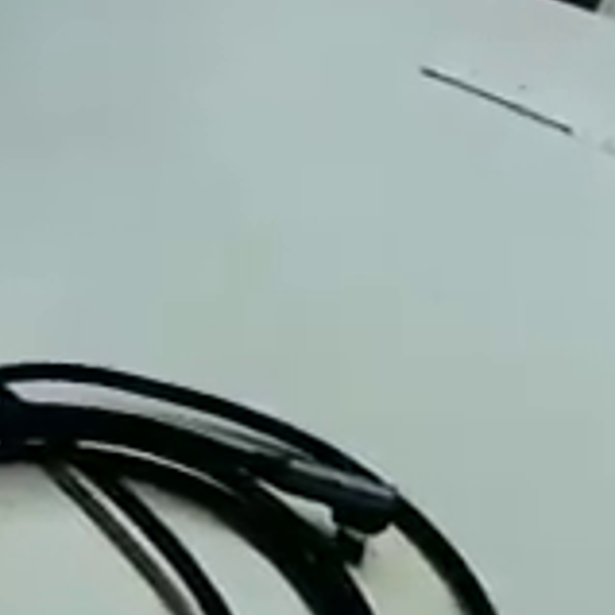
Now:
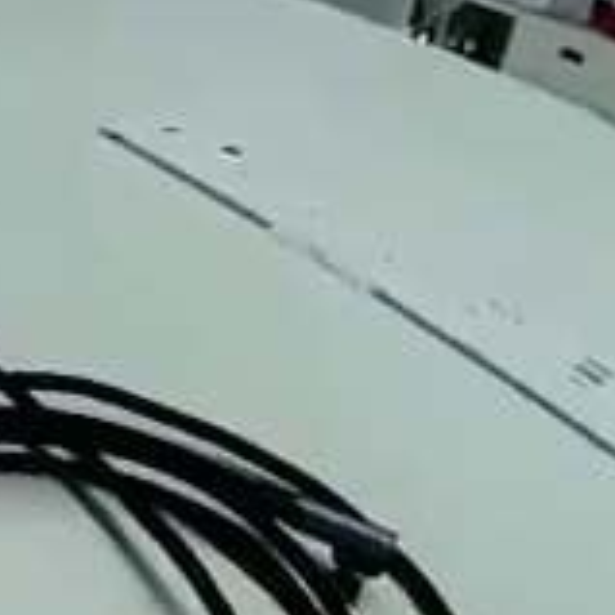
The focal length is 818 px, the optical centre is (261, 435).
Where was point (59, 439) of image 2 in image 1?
moved
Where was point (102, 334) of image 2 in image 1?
[527, 185]
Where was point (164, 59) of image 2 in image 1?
[402, 23]
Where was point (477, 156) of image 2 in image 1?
out of view
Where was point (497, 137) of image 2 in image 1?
out of view
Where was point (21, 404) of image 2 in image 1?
moved
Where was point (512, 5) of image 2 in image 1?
out of view
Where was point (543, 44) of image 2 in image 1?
out of view
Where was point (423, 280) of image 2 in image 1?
out of view
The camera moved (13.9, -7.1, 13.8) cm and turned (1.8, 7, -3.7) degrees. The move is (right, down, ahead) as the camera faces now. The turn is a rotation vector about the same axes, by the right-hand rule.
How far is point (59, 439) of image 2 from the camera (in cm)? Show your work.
In image 1: it moved, so can't triangulate
Estimated depth ≈ 19.6 cm
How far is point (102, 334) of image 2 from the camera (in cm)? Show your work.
In image 1: (527, 185)
Lens distortion: too large to triangulate
Estimated depth ≈ 24.7 cm
